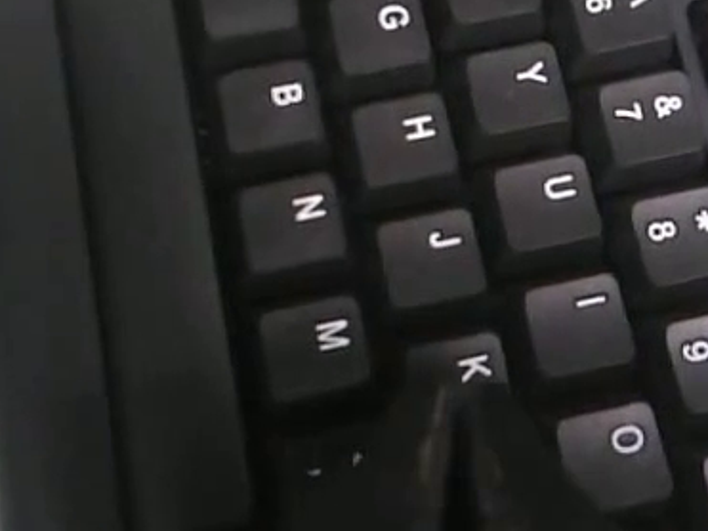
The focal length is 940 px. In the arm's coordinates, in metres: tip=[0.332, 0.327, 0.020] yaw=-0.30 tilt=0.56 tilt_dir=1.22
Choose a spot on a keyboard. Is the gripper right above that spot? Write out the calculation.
Keyboard: at (338, 104)
Spot straight below the gripper: (451, 495)
Gap right in the image ≈ -0.018 m
Gap up in the image ≈ 0.058 m
Image right, in the arm's axes = (cos(yaw), sin(yaw)) = (cos(-0.30), sin(-0.30)) = (0.955, -0.296)
Image up, in the arm's axes = (-sin(yaw), cos(yaw)) = (0.296, 0.955)
Move = gap right × image right + gap up × image up = -0.018 × (0.955, -0.296) + 0.058 × (0.296, 0.955) = (0.000, 0.061) m
Target = tip + move = (0.332, 0.327) + (0.000, 0.061) = (0.332, 0.388) m
Length of the move = √(0.000² + 0.061²) = 0.061 m
Lined up (within 0.02 m)? 0.061 ≥ 0.02, so no
